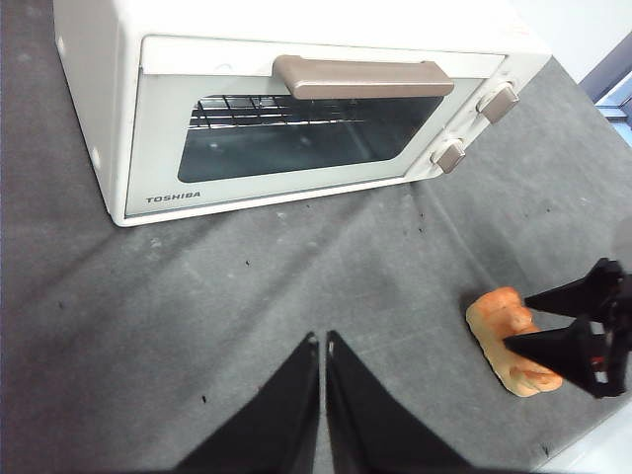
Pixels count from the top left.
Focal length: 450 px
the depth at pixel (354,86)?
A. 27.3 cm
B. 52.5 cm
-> A.
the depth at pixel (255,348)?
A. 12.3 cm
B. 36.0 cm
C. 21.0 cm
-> B.
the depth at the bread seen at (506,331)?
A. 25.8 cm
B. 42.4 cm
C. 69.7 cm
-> B.
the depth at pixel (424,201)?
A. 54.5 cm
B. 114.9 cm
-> A.
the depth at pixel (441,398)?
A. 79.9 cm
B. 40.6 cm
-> B.
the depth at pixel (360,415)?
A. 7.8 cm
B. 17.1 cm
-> A.
